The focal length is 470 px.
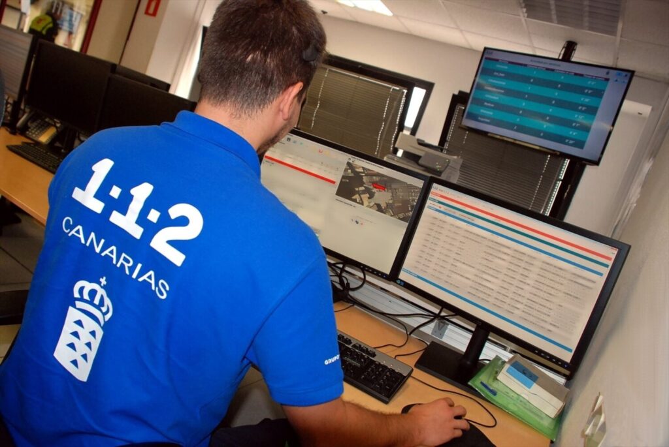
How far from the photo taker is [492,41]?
4715 mm

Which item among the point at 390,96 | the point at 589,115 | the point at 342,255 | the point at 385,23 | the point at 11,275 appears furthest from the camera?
the point at 385,23

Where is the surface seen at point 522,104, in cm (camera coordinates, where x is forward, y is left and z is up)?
(298, -118, 75)

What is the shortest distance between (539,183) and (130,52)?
4.30 meters

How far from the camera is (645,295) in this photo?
862 millimetres

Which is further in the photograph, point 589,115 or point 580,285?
point 589,115

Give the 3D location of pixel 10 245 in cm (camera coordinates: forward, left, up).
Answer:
(232, 159, -11)

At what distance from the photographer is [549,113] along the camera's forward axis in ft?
9.51

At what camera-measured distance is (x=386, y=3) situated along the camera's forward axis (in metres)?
4.69

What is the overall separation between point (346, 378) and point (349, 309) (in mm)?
447

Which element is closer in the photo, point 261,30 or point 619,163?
point 261,30

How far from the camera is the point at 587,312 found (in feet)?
3.62

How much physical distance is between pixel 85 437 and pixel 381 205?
970 millimetres

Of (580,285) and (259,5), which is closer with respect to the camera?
(259,5)

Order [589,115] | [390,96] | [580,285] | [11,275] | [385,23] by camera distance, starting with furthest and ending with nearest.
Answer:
[385,23] > [390,96] > [589,115] > [11,275] > [580,285]

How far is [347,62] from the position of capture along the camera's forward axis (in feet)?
18.9

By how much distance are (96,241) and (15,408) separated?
31cm

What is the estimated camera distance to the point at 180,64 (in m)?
5.35

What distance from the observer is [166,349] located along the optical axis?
2.21 feet

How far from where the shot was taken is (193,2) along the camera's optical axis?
5125 mm

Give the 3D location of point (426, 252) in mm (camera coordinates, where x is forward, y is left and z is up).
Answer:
(1361, -264, -83)

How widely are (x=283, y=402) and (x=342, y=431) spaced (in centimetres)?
13

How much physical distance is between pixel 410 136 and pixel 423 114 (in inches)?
139
